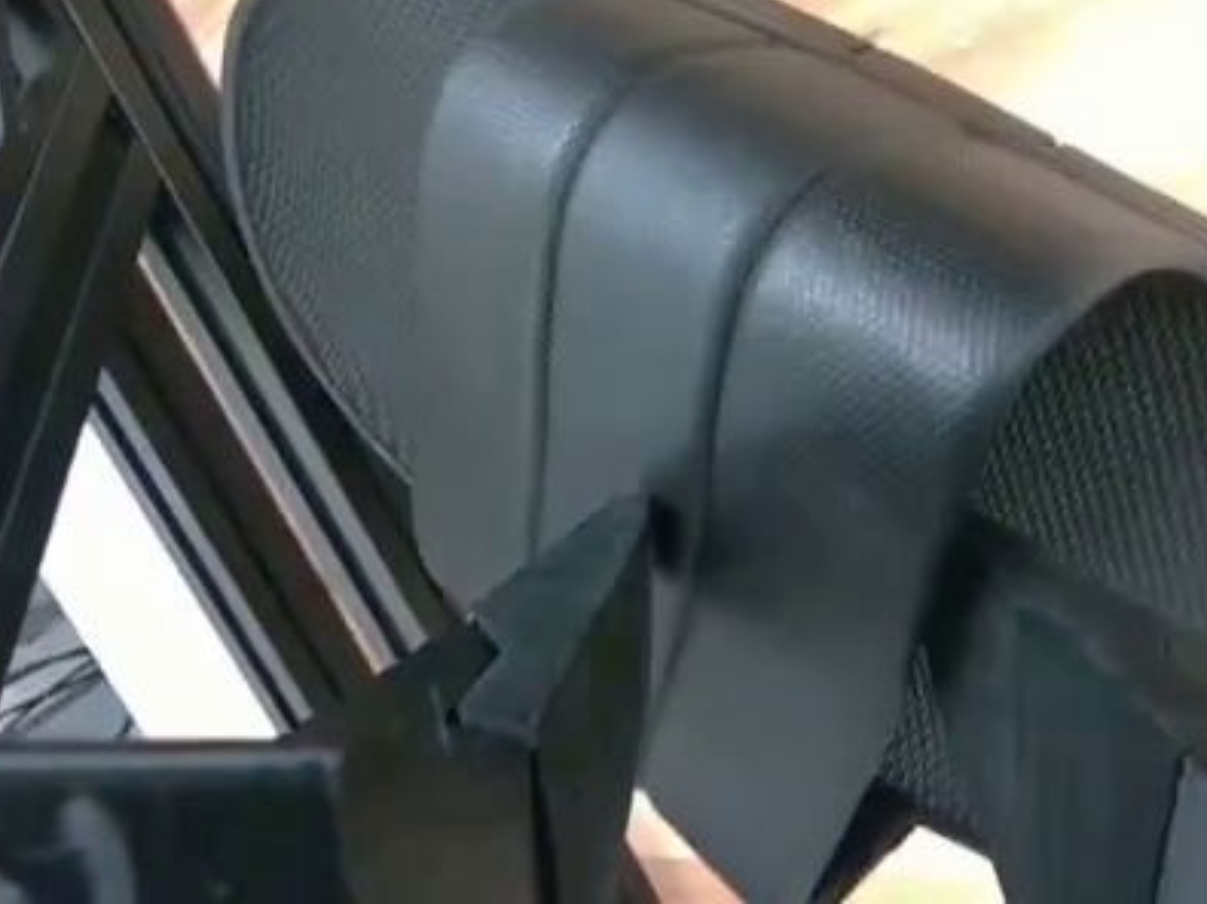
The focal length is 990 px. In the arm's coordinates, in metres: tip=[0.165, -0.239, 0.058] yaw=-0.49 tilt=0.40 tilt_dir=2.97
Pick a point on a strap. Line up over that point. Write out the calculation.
Strap: pixel (750, 572)
Where the gripper would land: (787, 535)
Gap right in the image ≈ -0.001 m
Gap up in the image ≈ 0.002 m
Image right, in the arm's axes = (cos(yaw), sin(yaw)) = (cos(-0.49), sin(-0.49)) = (0.882, -0.471)
Image up, in the arm's axes = (-sin(yaw), cos(yaw)) = (0.471, 0.882)
Move = gap right * image right + gap up * image up = -0.001 * (0.882, -0.471) + 0.002 * (0.471, 0.882) = (0.000, 0.002) m
New position = tip + move = (0.165, -0.239) + (0.000, 0.002) = (0.165, -0.237) m
Length of the move = sqrt(0.000^2 + 0.002^2) = 0.002 m
Already lined up (within 0.02 m)? 0.002 < 0.02, so yes
